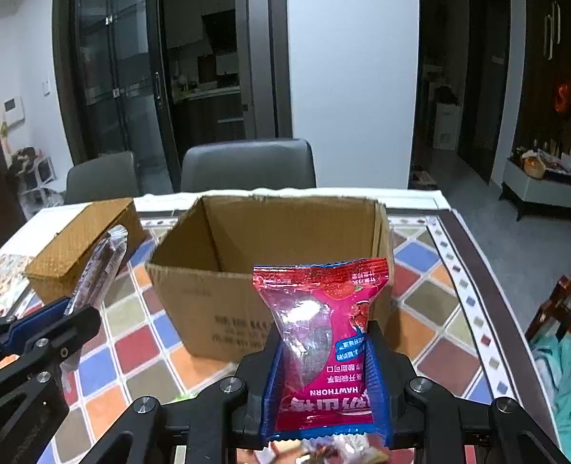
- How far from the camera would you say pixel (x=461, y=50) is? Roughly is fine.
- Approx. 8ft
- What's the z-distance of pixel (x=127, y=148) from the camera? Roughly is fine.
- Approx. 6ft
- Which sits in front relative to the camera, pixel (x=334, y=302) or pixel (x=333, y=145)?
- Pixel (x=334, y=302)
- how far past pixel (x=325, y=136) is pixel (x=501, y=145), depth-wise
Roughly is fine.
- Approx. 2ft
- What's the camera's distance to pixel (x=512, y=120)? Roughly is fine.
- Approx. 6ft
